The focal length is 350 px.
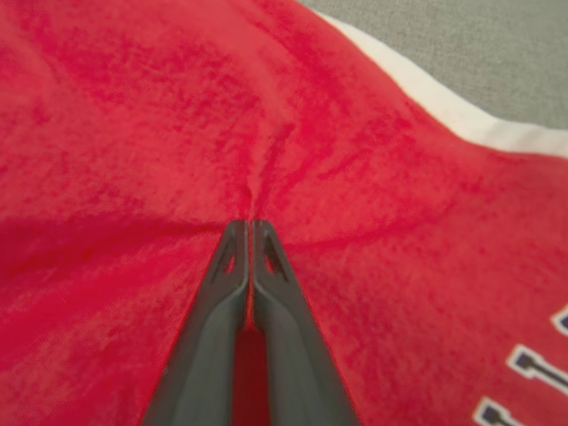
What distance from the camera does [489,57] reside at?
0.14 metres

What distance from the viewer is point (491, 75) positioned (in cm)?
13.1

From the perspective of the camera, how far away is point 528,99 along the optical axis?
0.13m

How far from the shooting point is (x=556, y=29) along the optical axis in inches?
5.81

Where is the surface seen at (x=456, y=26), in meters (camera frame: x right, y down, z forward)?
(0.067, -0.073, 0.143)

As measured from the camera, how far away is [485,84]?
0.13 metres

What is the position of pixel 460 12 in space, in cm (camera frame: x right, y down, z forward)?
(7.1, -8.2, 14.8)

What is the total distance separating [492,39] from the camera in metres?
0.14

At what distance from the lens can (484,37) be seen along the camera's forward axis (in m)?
0.14

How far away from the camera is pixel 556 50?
0.462 ft

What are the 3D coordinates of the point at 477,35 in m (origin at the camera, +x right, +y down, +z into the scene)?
(0.074, -0.069, 0.141)

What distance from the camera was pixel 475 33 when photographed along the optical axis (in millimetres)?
141

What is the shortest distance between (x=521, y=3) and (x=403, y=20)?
0.187ft
